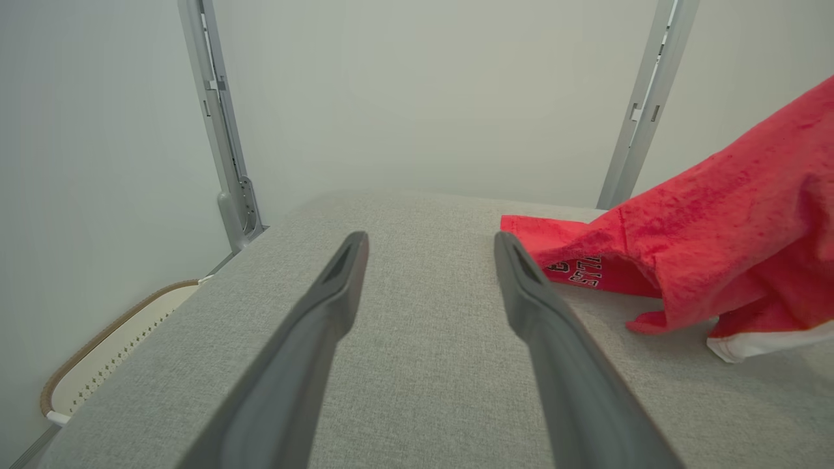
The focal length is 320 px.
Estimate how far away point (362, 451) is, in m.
0.20
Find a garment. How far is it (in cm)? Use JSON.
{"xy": [717, 243], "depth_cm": 20.8}
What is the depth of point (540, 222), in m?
0.35
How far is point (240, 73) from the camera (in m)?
0.77
